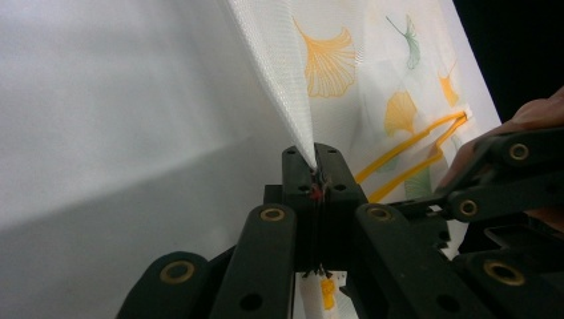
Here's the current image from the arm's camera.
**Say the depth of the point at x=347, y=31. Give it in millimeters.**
The point at x=347, y=31 appears at a camera distance of 240 mm.

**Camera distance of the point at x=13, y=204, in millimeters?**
The camera is separated from the point at x=13, y=204 by 82 mm.

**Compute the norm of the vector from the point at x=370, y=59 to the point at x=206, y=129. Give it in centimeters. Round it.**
The 3D distance between the point at x=370, y=59 and the point at x=206, y=129 comes to 18 cm.

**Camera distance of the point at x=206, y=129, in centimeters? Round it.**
The point at x=206, y=129 appears at a camera distance of 13 cm.

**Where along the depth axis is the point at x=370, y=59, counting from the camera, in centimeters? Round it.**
Measured from the camera, the point at x=370, y=59 is 25 cm away.

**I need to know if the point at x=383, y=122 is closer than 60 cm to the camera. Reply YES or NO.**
YES.

